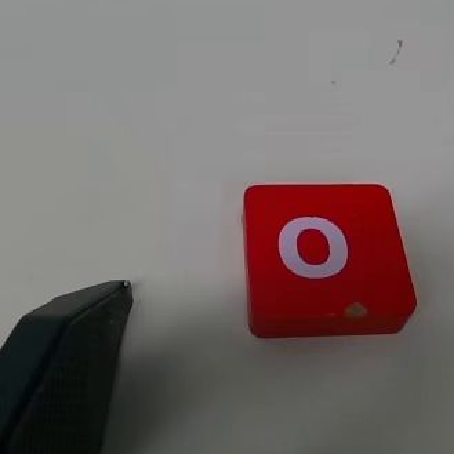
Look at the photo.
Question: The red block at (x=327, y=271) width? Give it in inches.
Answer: Something like 1.3 inches.

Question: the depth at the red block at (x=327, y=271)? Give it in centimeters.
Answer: Estimated at 10.7 centimeters.

